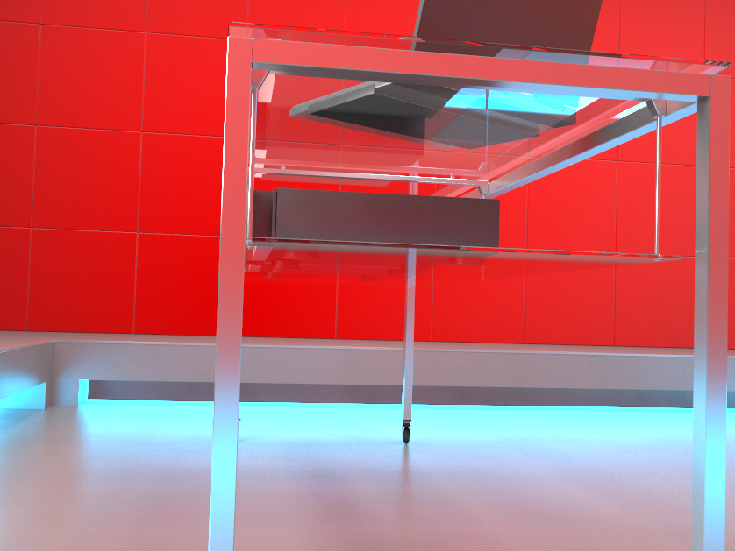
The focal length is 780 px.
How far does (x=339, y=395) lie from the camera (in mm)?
3337

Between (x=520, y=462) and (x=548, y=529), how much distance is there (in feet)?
2.20

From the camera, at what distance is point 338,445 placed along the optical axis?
2299 mm

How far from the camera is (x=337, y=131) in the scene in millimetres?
1235

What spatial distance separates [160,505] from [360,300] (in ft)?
8.15

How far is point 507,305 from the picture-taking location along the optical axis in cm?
410

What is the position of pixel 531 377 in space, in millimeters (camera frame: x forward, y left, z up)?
(3271, -684, -430)

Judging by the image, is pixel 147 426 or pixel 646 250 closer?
pixel 147 426

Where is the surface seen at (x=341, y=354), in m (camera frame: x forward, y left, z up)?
(3.14, 0.11, -0.32)

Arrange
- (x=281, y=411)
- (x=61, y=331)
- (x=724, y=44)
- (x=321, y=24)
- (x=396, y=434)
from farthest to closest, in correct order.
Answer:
(x=724, y=44)
(x=321, y=24)
(x=61, y=331)
(x=281, y=411)
(x=396, y=434)

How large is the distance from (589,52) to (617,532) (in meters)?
0.99

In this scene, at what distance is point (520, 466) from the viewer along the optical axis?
6.82 ft

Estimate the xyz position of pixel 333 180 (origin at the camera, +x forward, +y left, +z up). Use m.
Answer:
(1.70, 0.07, 0.21)

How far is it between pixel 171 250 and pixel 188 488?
2286 mm

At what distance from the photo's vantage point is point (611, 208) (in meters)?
4.22

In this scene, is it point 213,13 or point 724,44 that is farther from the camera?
point 724,44

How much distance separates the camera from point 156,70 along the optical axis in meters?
3.85

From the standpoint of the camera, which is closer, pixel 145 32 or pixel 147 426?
pixel 147 426

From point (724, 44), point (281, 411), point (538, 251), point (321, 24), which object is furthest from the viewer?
point (724, 44)

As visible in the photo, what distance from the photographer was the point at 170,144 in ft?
12.6

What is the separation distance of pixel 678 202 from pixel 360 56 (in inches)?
153

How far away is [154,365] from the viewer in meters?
3.02

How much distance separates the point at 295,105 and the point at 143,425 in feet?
5.78
